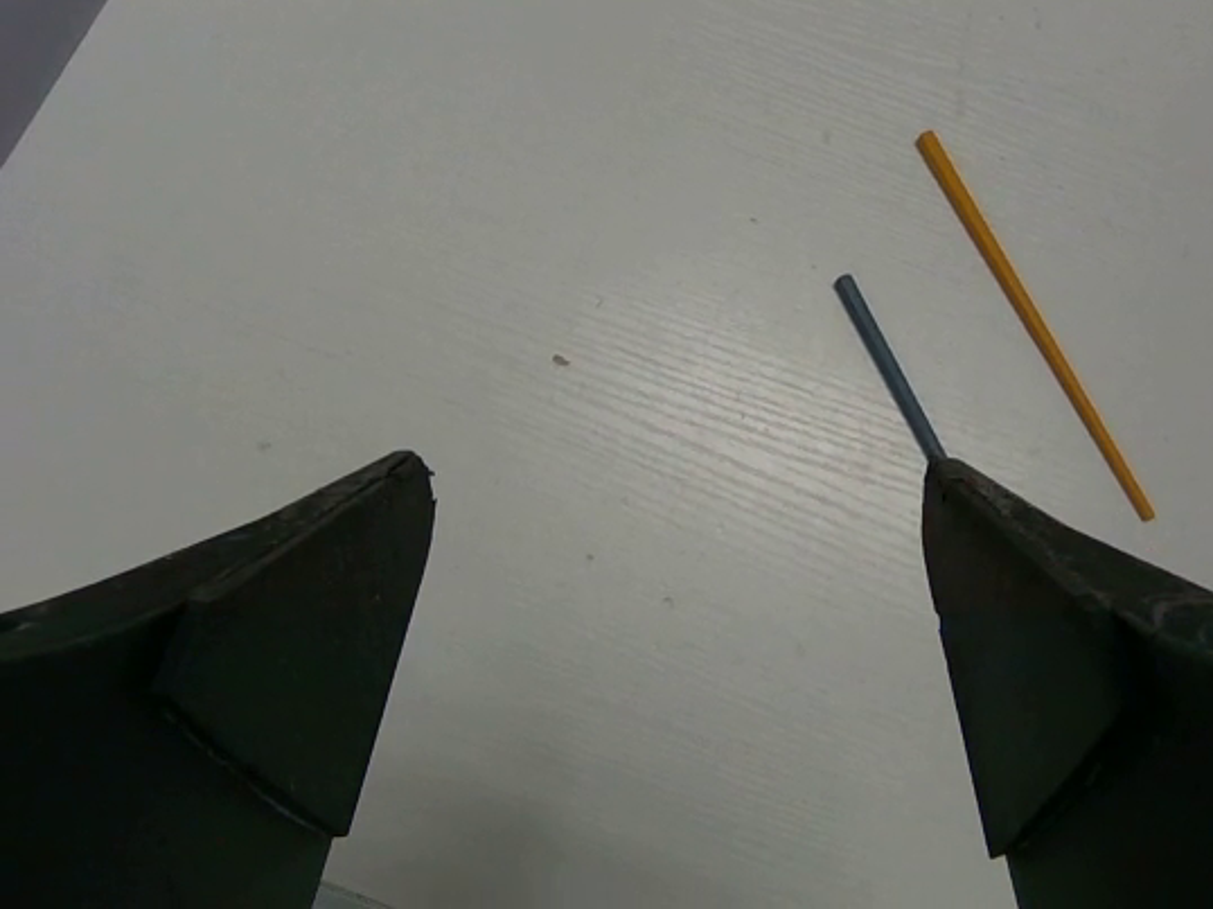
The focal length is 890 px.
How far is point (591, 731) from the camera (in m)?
0.329
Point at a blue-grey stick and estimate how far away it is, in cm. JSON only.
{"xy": [848, 294], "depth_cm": 37.3}
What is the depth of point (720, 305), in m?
0.371
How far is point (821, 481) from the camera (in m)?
0.355
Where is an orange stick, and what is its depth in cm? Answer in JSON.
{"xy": [930, 147], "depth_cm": 39.0}
